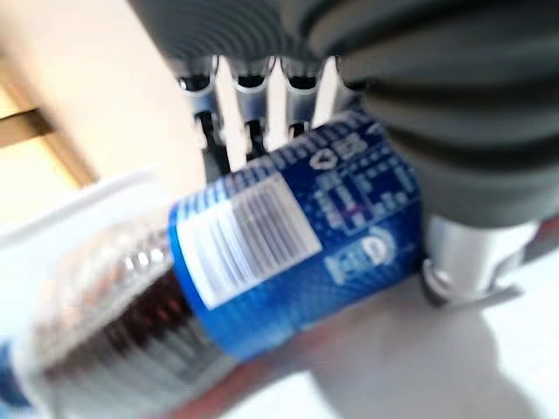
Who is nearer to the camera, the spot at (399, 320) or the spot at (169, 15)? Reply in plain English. The spot at (399, 320) and the spot at (169, 15) differ in depth, and the closer of them is the spot at (169, 15).
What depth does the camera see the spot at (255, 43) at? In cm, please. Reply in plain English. The estimated depth of the spot at (255, 43) from the camera is 7.2 cm.
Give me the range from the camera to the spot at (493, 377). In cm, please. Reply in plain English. From the viewpoint of this photo, the spot at (493, 377) is 8.6 cm away.
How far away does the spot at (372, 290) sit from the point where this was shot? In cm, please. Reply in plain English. In camera coordinates, the spot at (372, 290) has a depth of 9.4 cm.
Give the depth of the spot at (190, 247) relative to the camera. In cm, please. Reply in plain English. Along the camera's viewing axis, the spot at (190, 247) is 9.0 cm out.
